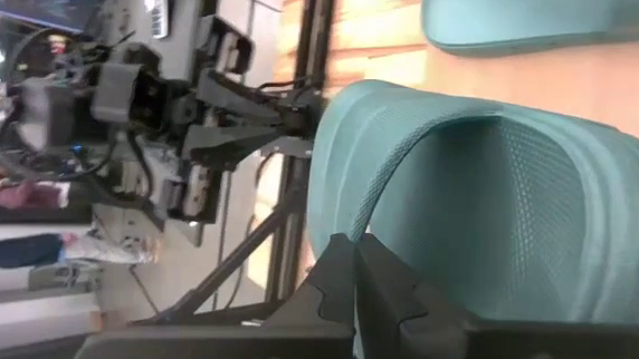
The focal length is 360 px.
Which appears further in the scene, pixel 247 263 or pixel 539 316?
pixel 247 263

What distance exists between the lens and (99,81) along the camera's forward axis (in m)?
0.278

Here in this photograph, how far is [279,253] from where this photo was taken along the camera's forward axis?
28.82 inches

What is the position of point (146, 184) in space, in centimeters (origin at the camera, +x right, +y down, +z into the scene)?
(-15.1, 0.5, 31.5)

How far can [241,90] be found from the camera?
31.0cm

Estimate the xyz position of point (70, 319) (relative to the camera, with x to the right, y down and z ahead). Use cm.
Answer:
(-367.0, 207.5, 525.3)

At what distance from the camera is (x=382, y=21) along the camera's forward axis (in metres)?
0.574

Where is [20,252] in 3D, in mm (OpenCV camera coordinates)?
(-2812, 691, 3355)

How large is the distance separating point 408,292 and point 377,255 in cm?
2.0

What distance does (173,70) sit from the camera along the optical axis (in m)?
0.904

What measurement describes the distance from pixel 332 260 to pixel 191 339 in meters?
0.053

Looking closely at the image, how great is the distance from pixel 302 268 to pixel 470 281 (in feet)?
1.912

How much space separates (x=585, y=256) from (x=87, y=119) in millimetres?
346

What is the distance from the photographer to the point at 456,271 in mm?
138

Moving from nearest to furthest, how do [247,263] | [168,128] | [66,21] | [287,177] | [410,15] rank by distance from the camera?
[168,128], [410,15], [287,177], [247,263], [66,21]

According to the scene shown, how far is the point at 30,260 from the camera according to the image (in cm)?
340.5

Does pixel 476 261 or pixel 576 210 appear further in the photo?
pixel 476 261

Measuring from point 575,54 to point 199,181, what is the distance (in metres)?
0.301

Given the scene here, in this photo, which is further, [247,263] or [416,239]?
[247,263]

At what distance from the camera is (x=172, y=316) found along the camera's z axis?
1.865ft

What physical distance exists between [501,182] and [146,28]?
1.187m

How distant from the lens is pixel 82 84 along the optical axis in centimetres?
29.9

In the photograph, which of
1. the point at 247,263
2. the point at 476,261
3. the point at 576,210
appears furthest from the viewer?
the point at 247,263
